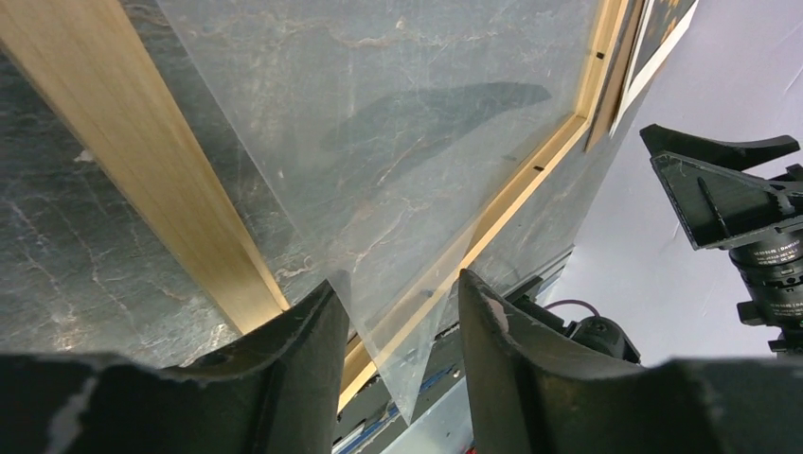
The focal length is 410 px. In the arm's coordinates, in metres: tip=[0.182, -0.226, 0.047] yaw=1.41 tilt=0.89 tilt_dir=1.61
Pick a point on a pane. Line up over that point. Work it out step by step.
Pane: pixel (391, 99)
Spot straight below the gripper: (324, 231)
Error right in the picture ≈ 0.042 m
Error up in the picture ≈ 0.043 m
Picture right, in the arm's axes = (cos(yaw), sin(yaw)) = (cos(1.41), sin(1.41)) = (0.160, 0.987)
Picture up, in the arm's axes = (-sin(yaw), cos(yaw)) = (-0.987, 0.160)
Move = error right × picture right + error up × picture up = 0.042 × (0.160, 0.987) + 0.043 × (-0.987, 0.160) = (-0.036, 0.048) m
New position = tip + move = (0.182, -0.226) + (-0.036, 0.048) = (0.146, -0.178) m
Distance to move = √((-0.036)² + 0.048²) = 0.060 m
Lined up already (within 0.02 m)? 0.060 ≥ 0.02, so no
